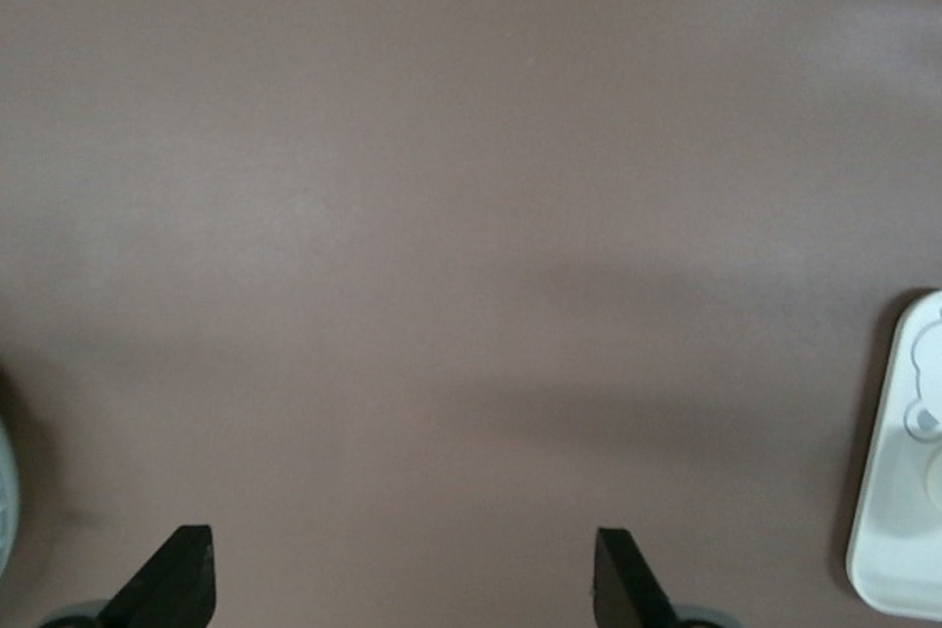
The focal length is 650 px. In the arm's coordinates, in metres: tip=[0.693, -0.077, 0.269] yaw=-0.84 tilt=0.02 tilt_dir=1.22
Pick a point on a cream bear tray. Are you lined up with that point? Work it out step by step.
Cream bear tray: at (912, 536)
Where the gripper would land: (434, 383)
Offset right in the picture ≈ 0.323 m
Offset up in the picture ≈ -0.111 m
Picture right, in the arm's axes = (cos(yaw), sin(yaw)) = (cos(-0.84), sin(-0.84)) = (0.667, -0.745)
Picture up, in the arm's axes = (-sin(yaw), cos(yaw)) = (0.745, 0.667)
Move = offset right × picture right + offset up × picture up = 0.323 × (0.667, -0.745) + (-0.111) × (0.745, 0.667) = (0.133, -0.315) m
New position = tip + move = (0.693, -0.077) + (0.133, -0.315) = (0.826, -0.392) m
Length of the move = √(0.133² + (-0.315)²) = 0.342 m
Lined up (within 0.02 m)? 0.342 ≥ 0.02, so no
